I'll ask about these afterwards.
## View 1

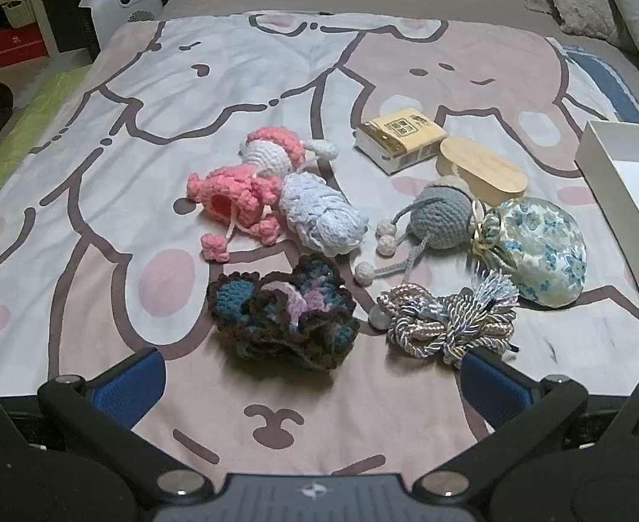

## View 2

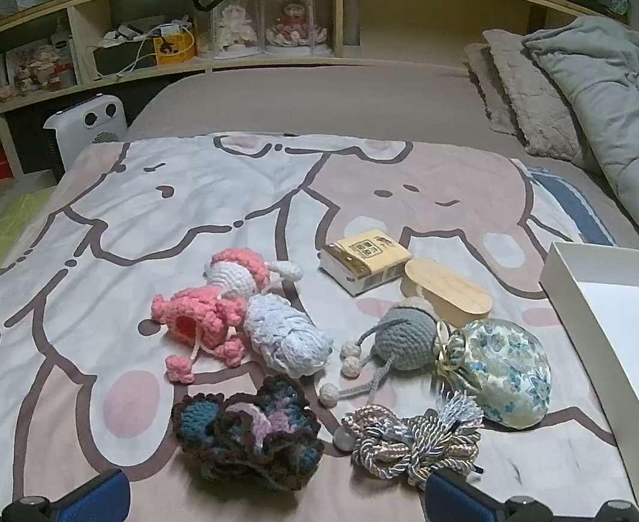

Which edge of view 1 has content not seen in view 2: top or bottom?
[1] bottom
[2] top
1
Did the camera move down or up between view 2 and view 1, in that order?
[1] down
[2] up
1
